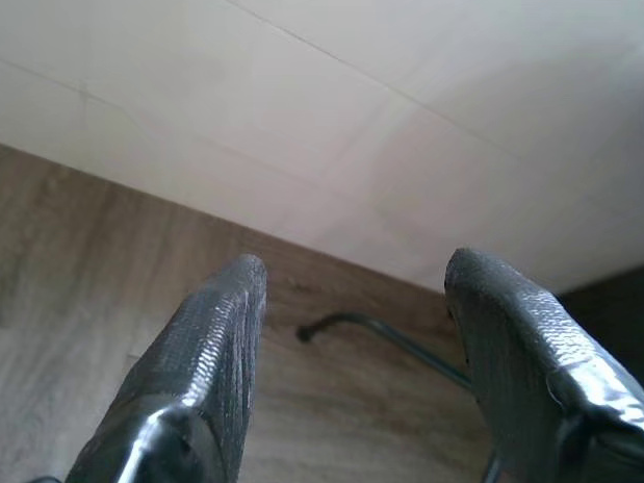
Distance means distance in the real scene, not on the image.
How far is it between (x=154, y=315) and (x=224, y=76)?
41.4 centimetres

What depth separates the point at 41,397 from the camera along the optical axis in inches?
23.37

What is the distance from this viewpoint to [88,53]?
548 millimetres

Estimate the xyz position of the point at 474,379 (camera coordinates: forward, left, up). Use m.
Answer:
(0.084, -0.031, -0.028)

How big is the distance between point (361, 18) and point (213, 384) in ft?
1.64

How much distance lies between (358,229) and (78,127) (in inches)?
20.86

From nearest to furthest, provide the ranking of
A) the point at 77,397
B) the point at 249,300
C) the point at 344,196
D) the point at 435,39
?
the point at 249,300 → the point at 435,39 → the point at 77,397 → the point at 344,196

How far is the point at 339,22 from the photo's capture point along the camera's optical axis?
47.9 centimetres

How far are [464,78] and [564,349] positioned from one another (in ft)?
1.79

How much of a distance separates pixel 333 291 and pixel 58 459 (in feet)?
1.81

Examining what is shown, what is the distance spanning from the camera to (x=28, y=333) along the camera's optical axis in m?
0.62

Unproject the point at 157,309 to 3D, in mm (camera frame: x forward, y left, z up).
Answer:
(728, 284, -118)

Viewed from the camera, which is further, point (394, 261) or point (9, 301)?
point (394, 261)

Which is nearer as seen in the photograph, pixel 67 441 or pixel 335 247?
pixel 67 441

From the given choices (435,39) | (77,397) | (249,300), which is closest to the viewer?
(249,300)

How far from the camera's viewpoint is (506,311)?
0.07m

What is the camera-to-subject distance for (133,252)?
749 mm

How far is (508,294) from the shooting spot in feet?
0.24

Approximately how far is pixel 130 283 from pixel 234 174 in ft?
0.85

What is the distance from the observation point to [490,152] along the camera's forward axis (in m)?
0.66

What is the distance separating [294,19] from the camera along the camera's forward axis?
48.1 centimetres

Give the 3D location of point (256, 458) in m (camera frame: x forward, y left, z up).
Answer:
(0.703, 0.109, -0.361)

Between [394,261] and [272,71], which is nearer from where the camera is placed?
[272,71]
